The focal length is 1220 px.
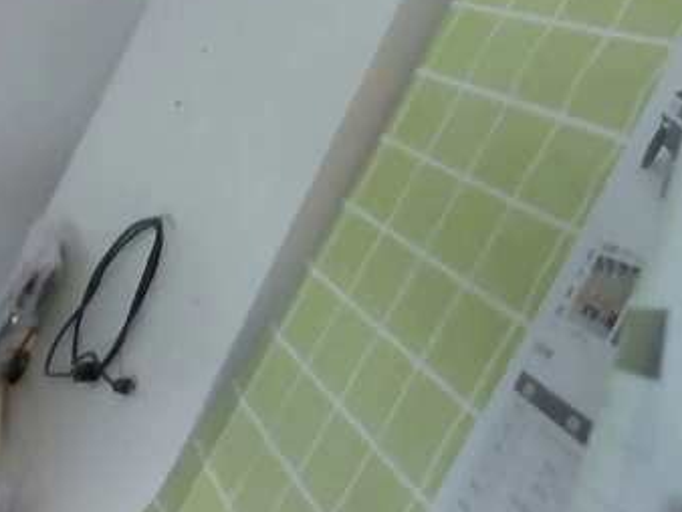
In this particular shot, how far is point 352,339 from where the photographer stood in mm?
582

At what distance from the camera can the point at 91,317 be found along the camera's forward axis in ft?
3.118

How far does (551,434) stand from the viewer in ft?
1.354

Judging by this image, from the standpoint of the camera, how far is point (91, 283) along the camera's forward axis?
98.0cm

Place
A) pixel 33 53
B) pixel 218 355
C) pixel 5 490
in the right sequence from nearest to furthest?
pixel 218 355
pixel 5 490
pixel 33 53

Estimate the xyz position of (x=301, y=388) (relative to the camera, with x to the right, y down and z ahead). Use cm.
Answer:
(-1.9, 6.5, 60.3)

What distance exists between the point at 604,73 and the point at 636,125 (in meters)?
0.051

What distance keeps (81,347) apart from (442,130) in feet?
1.425

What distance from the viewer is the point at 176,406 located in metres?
0.734

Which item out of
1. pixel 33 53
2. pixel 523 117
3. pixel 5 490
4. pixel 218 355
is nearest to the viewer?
pixel 523 117

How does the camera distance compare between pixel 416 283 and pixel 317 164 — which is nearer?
pixel 416 283

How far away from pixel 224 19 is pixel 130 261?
0.710 feet

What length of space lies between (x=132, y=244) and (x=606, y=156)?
0.543 meters

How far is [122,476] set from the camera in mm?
757

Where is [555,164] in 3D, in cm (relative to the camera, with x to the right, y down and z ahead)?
(8.9, -3.8, 50.3)

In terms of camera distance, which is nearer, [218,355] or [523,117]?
[523,117]

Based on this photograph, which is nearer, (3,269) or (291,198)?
(291,198)

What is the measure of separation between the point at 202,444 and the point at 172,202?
280 mm

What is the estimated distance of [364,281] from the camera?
23.59 inches

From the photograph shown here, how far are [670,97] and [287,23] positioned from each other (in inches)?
18.28

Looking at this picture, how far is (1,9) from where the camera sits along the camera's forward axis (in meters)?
1.136

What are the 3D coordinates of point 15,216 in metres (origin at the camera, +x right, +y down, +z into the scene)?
(-0.304, -0.036, 1.183)

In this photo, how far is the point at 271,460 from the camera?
1.951 feet
